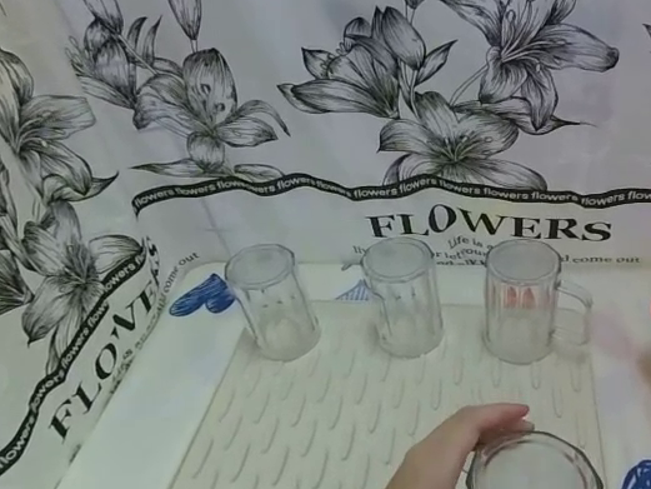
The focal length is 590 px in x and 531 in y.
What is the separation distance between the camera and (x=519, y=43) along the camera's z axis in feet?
1.678

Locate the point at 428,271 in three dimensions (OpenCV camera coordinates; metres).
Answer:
(0.104, 0.030, 0.582)

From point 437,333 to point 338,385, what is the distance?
0.126 meters

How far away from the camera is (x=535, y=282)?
0.555 metres

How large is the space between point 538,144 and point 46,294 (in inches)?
19.28

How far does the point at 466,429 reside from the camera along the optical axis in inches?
12.44

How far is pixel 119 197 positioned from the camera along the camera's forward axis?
0.655 meters

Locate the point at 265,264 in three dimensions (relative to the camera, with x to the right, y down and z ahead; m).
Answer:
(-0.063, 0.024, 0.642)

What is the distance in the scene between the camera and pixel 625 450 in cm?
50.8

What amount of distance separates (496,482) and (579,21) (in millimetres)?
418

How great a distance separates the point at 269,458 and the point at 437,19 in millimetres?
480

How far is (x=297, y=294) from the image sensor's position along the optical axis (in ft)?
2.102

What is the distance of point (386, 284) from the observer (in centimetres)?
58.5

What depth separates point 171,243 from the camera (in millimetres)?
829

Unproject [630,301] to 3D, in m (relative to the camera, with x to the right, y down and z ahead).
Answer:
(0.356, 0.074, 0.648)

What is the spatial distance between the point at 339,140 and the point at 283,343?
25.8 cm

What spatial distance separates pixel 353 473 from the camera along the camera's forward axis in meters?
0.549
